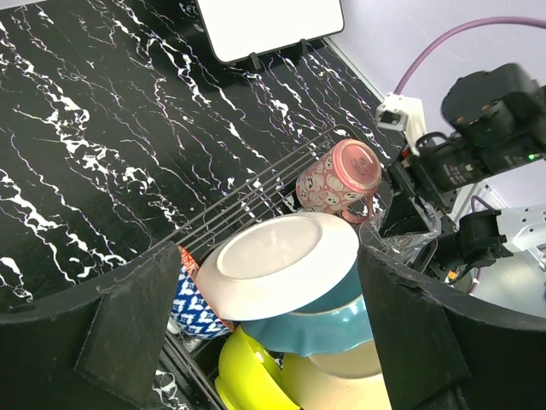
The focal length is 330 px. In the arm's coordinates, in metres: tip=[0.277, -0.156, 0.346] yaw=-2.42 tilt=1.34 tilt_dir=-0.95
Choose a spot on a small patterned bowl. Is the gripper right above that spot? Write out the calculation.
Small patterned bowl: pixel (192, 313)
Where the gripper would land: (185, 314)
Offset right in the picture ≈ 0.007 m
Offset up in the picture ≈ 0.000 m
Picture right, in the arm's axes = (cos(yaw), sin(yaw)) = (cos(-2.42), sin(-2.42)) = (-0.751, -0.661)
Picture up, in the arm's axes = (-sin(yaw), cos(yaw)) = (0.661, -0.751)
Move = offset right × picture right + offset up × picture up = 0.007 × (-0.751, -0.661) + 0.000 × (0.661, -0.751) = (-0.005, -0.005) m
Target = tip + move = (0.277, -0.156) + (-0.005, -0.005) = (0.272, -0.161) m
Length of the move = √((-0.005)² + (-0.005)²) = 0.007 m
Lined up (within 0.02 m)? 0.007 < 0.02, so yes
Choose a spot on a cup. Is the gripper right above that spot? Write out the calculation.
Cup: pixel (345, 177)
Where the gripper would land: (185, 314)
Offset right in the picture ≈ 0.193 m
Offset up in the picture ≈ 0.194 m
Picture right, in the arm's axes = (cos(yaw), sin(yaw)) = (cos(-2.42), sin(-2.42)) = (-0.751, -0.661)
Picture up, in the arm's axes = (-sin(yaw), cos(yaw)) = (0.661, -0.751)
Move = offset right × picture right + offset up × picture up = 0.193 × (-0.751, -0.661) + 0.194 × (0.661, -0.751) = (-0.017, -0.273) m
Target = tip + move = (0.277, -0.156) + (-0.017, -0.273) = (0.260, -0.429) m
Length of the move = √((-0.017)² + (-0.273)²) = 0.274 m
Lined up (within 0.02 m)? 0.274 ≥ 0.02, so no
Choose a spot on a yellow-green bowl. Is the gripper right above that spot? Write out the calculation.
Yellow-green bowl: pixel (249, 382)
Where the gripper would land: (185, 314)
Offset right in the picture ≈ 0.071 m
Offset up in the picture ≈ -0.061 m
Picture right, in the arm's axes = (cos(yaw), sin(yaw)) = (cos(-2.42), sin(-2.42)) = (-0.751, -0.661)
Picture up, in the arm's axes = (-sin(yaw), cos(yaw)) = (0.661, -0.751)
Move = offset right × picture right + offset up × picture up = 0.071 × (-0.751, -0.661) + (-0.061) × (0.661, -0.751) = (-0.094, -0.001) m
Target = tip + move = (0.277, -0.156) + (-0.094, -0.001) = (0.183, -0.157) m
Length of the move = √((-0.094)² + (-0.001)²) = 0.094 m
Lined up (within 0.02 m)? 0.094 ≥ 0.02, so no
